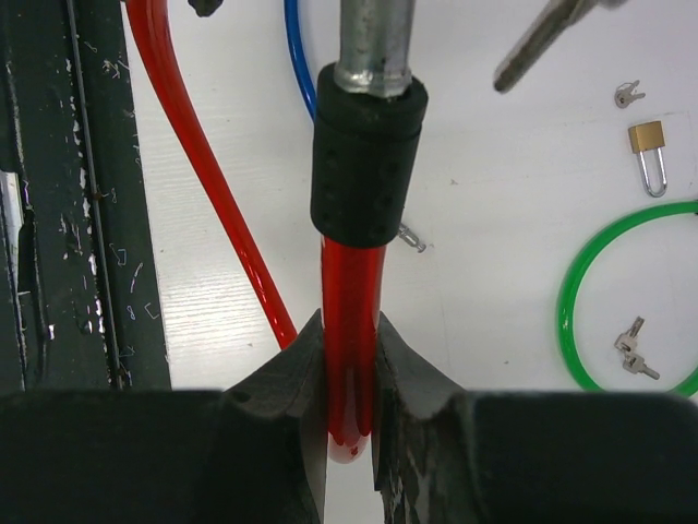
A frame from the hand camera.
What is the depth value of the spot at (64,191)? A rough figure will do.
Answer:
13 in.
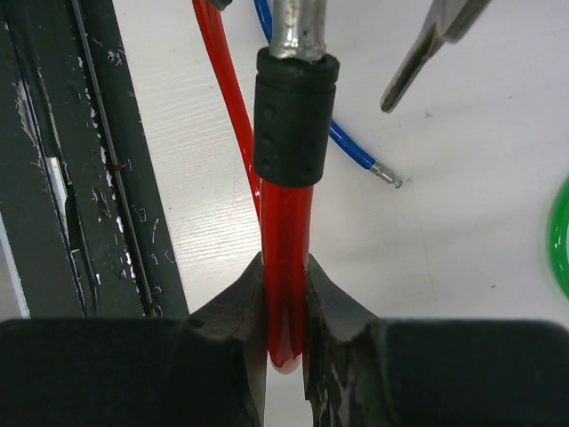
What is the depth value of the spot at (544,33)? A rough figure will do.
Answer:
12 in.
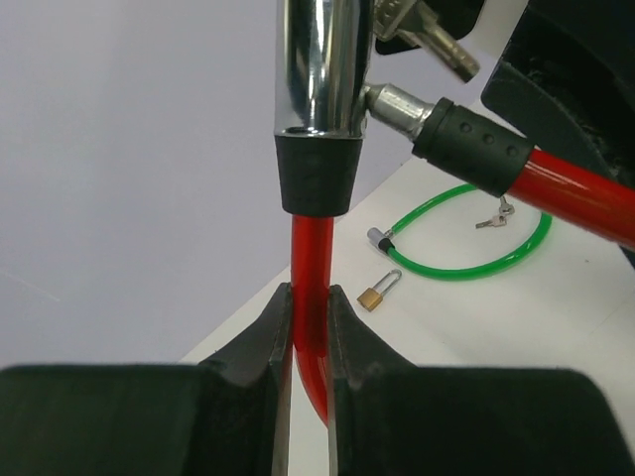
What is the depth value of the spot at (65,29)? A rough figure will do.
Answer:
19 in.
